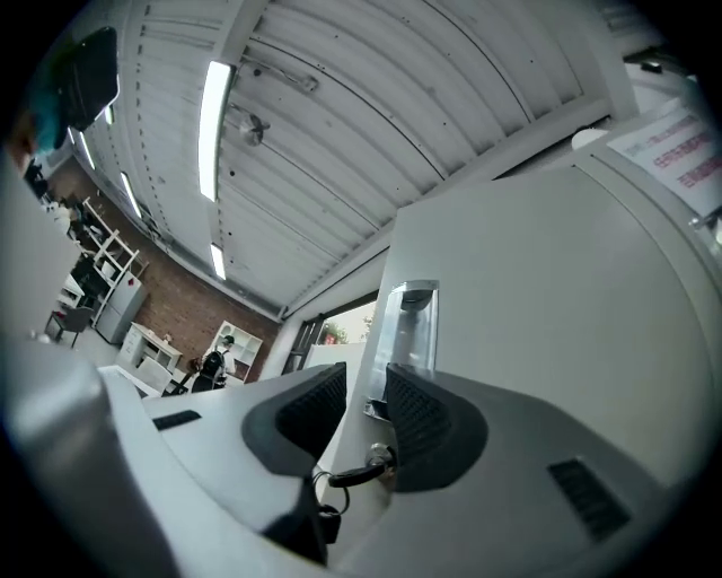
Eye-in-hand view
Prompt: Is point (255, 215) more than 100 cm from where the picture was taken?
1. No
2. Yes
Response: 2

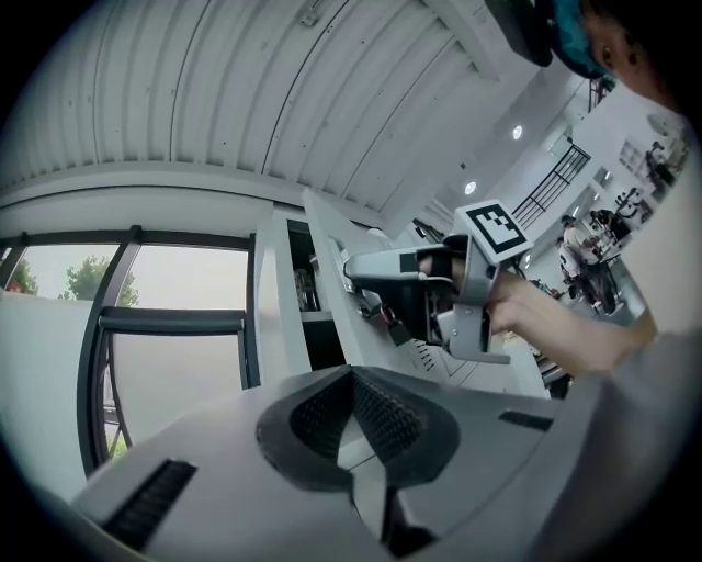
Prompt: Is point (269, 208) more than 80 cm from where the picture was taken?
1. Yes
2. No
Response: 1

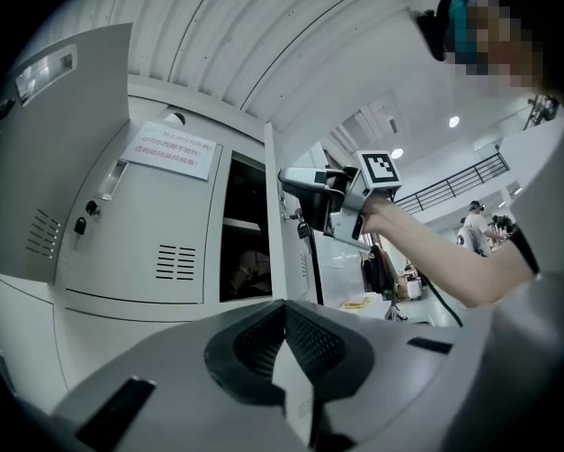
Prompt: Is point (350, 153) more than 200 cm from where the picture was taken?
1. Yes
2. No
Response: 1

